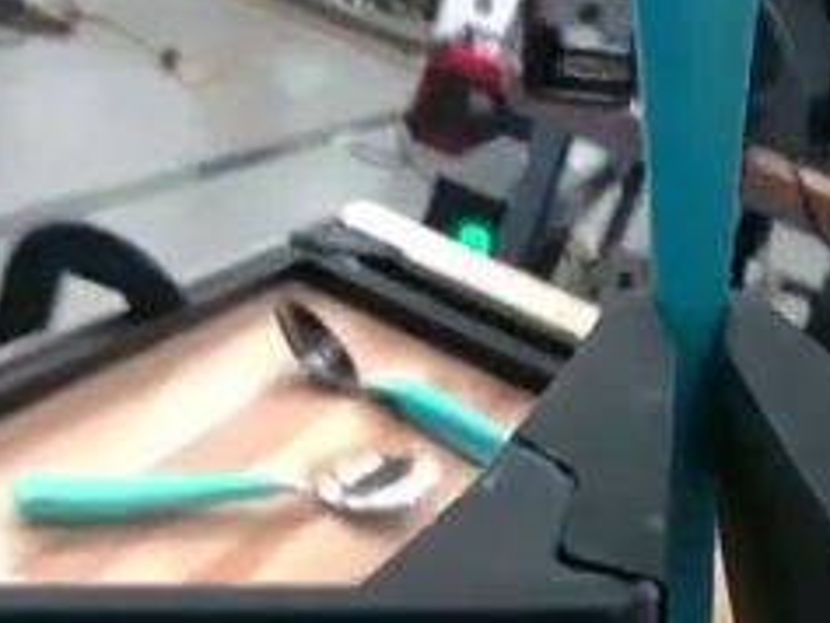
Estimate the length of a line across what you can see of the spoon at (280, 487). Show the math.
Physical span ≈ 19.2 cm
Edge pixels: (15, 496), (435, 482)
Span in pixels = √((435 − 15)² + (496 − 482)²) = 420 px
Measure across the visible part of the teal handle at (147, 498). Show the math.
Physical span ≈ 11.1 cm
Edge pixels: (15, 501), (274, 496)
Span in pixels = √((274 − 15)² + (501 − 496)²) = 259 px
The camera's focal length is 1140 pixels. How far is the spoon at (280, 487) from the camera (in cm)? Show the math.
Distance from the camera = focal length × physical span ÷ span in pixels = 1140 × 19.2 ÷ 420 = 52.1 cm
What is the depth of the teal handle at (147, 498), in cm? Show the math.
Distance from the camera = focal length × physical span ÷ span in pixels = 1140 × 11.1 ÷ 259 = 48.9 cm
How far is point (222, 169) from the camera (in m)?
3.290
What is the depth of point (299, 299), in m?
0.720
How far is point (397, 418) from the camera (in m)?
0.629
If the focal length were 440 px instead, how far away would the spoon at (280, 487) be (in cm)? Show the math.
Distance from the camera = focal length × physical span ÷ span in pixels = 440 × 19.2 ÷ 420 = 20.1 cm
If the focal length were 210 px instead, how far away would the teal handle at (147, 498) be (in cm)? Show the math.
Distance from the camera = focal length × physical span ÷ span in pixels = 210 × 11.1 ÷ 259 = 9.0 cm
